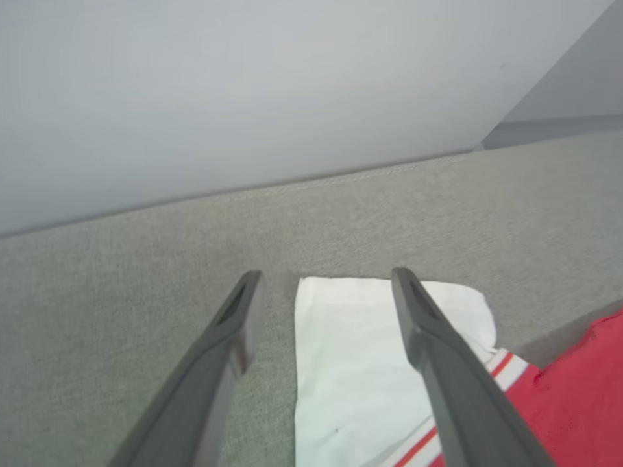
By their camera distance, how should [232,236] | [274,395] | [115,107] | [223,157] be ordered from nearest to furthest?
[274,395] < [232,236] < [115,107] < [223,157]

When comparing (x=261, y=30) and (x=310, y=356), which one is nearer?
(x=310, y=356)

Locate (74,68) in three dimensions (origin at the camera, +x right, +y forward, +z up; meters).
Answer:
(-0.199, 0.265, 0.139)

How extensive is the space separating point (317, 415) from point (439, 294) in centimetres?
11.7

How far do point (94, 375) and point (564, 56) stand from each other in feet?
1.888

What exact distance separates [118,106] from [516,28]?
1.388ft

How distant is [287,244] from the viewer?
0.237 meters

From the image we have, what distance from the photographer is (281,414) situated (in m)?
0.184

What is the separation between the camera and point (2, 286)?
20.1cm

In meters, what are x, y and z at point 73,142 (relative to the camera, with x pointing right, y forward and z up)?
(-0.246, 0.332, 0.094)

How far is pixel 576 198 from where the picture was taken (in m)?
0.303

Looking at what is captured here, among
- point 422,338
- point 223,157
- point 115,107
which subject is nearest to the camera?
point 422,338

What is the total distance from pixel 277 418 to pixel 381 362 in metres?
0.069

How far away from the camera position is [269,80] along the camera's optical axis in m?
0.318

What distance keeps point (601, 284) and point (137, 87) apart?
1.488ft

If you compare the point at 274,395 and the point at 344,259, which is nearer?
the point at 274,395

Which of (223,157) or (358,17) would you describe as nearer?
(358,17)

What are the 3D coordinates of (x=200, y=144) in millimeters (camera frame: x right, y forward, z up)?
(-131, 378, 106)

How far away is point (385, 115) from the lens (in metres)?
0.404

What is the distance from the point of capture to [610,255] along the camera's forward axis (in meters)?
0.272

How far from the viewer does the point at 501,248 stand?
0.258 meters

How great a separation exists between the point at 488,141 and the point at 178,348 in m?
0.553

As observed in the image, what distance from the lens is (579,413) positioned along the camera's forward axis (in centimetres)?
20.2
